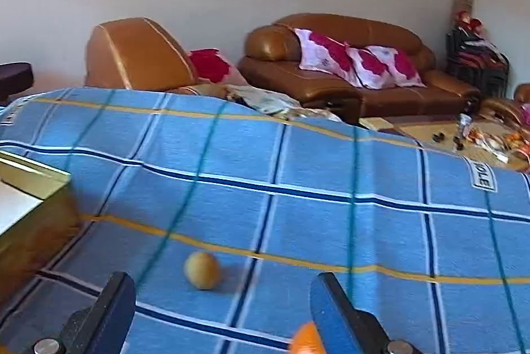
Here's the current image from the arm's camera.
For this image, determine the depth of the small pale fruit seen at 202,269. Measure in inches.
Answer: Roughly 9.7 inches.
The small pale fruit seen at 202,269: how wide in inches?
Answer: Roughly 1.1 inches.
